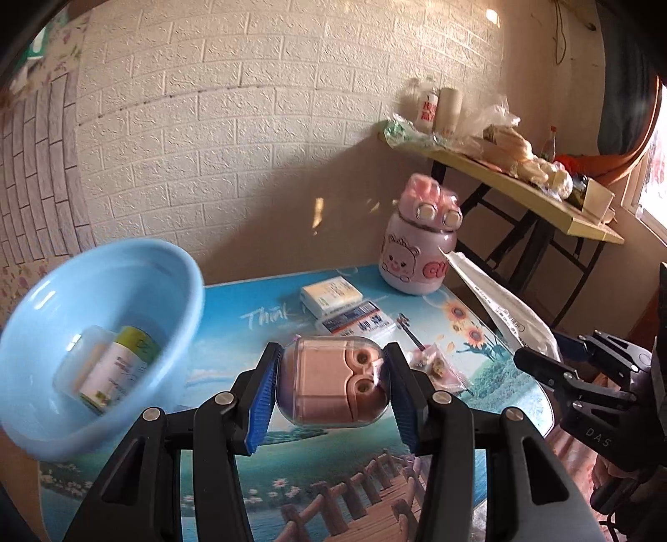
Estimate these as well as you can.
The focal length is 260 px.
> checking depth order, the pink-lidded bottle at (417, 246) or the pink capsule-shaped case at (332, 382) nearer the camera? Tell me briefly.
The pink capsule-shaped case is nearer the lens.
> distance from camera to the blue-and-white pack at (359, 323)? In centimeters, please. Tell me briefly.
26.7 centimetres.
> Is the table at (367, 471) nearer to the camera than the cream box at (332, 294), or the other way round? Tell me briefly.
It looks like the table is nearer.
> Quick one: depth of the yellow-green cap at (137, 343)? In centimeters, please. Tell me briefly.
Roughly 17.9 centimetres from the viewpoint.
